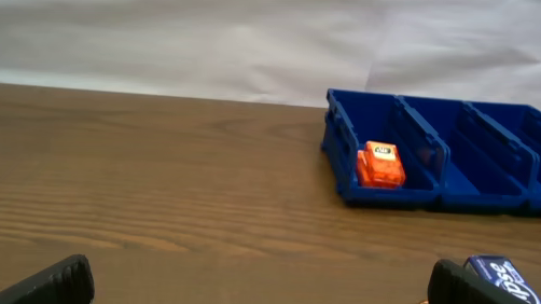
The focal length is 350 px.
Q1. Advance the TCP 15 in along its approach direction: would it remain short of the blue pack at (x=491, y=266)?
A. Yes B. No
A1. B

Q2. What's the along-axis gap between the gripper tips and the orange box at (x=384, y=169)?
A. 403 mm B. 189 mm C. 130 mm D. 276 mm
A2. D

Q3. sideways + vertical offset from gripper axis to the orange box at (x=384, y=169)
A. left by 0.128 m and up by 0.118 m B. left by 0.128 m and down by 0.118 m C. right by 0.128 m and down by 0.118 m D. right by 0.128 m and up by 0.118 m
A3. C

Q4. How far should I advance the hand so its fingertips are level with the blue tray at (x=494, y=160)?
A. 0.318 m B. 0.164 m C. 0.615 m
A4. A

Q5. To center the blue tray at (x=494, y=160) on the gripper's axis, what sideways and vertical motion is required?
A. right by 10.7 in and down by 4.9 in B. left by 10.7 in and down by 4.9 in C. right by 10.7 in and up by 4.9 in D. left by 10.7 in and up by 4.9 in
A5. A

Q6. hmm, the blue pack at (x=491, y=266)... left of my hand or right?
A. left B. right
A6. B

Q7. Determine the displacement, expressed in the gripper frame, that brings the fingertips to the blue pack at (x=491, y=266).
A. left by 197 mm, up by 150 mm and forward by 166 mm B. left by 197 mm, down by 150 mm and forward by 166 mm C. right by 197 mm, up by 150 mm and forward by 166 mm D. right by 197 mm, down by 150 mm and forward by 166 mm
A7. D

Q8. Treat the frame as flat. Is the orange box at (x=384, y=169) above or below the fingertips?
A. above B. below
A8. A

